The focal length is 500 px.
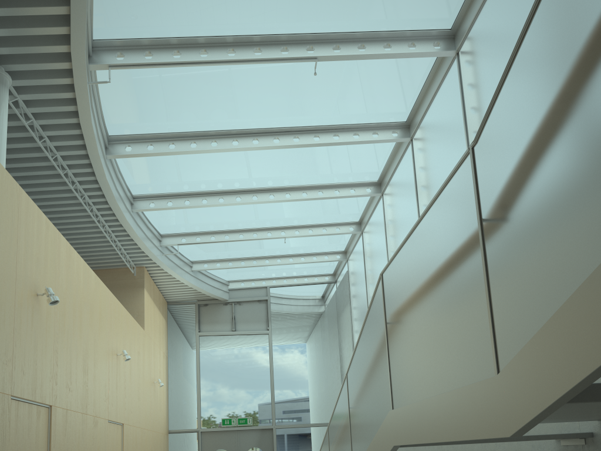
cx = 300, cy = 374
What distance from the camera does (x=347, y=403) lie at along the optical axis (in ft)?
16.7

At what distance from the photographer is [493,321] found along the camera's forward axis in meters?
2.02

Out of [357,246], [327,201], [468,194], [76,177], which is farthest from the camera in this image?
[357,246]

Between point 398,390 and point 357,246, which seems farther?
point 357,246

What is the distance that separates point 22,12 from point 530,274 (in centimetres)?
500

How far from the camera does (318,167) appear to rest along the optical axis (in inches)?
332

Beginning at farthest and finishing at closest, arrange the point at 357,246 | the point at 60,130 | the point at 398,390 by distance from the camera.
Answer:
the point at 357,246
the point at 60,130
the point at 398,390

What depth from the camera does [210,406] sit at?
526 inches

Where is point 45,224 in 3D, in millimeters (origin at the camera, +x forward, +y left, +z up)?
(5472, 2799, 1648)

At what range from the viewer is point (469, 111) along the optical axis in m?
5.60

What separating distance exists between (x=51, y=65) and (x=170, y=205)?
421cm

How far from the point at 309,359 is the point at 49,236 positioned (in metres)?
8.89

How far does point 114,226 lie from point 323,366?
683 cm

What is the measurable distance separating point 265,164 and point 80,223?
10.8 feet

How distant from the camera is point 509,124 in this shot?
184 centimetres

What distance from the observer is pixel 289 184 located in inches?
351

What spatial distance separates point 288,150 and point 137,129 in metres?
2.28

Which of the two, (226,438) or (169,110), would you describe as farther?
(226,438)

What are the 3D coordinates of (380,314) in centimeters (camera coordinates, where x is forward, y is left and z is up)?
(373, -60, 45)

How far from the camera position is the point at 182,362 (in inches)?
531

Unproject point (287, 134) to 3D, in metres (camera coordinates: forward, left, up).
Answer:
(7.35, 0.19, 3.54)

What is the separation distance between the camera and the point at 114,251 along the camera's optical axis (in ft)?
32.1
